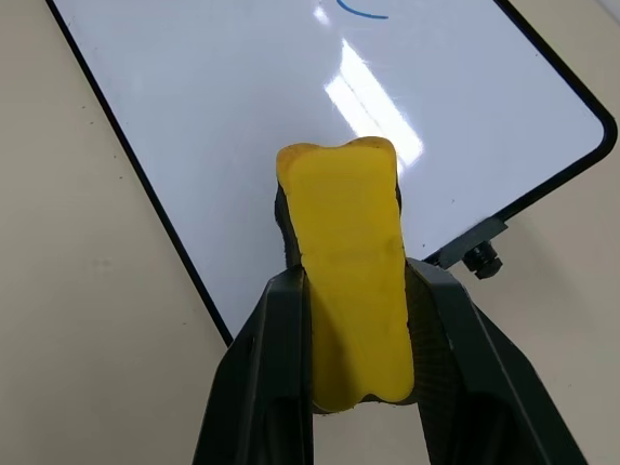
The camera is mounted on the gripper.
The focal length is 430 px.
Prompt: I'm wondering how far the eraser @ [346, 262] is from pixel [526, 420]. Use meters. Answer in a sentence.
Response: The 3D distance between pixel [526, 420] and the eraser @ [346, 262] comes to 0.045m.

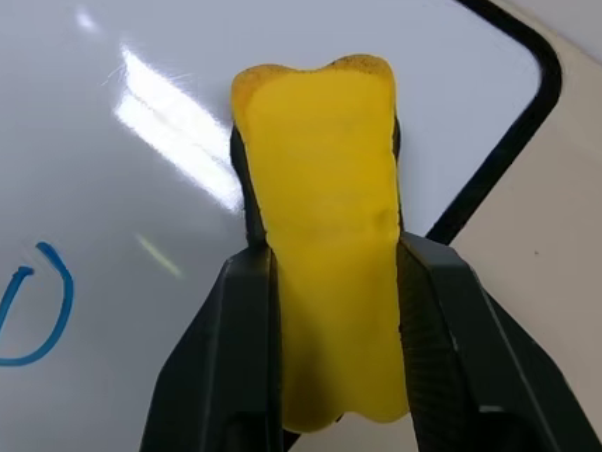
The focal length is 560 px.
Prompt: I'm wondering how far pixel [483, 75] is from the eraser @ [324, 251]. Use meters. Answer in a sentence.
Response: The 3D distance between the eraser @ [324, 251] and pixel [483, 75] comes to 0.064m.

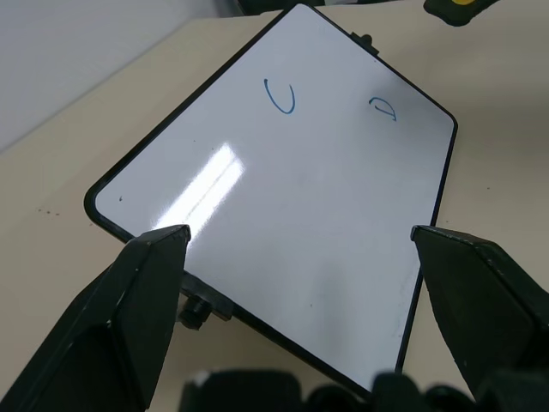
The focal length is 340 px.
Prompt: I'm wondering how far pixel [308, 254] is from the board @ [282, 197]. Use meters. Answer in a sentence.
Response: The 3D distance between the board @ [282, 197] and pixel [308, 254] comes to 0.039m.

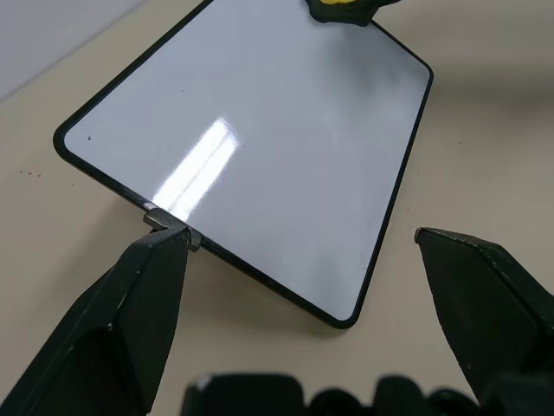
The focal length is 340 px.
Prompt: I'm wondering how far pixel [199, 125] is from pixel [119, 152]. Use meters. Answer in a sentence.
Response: The 3D distance between pixel [119, 152] and pixel [199, 125] comes to 0.051m.

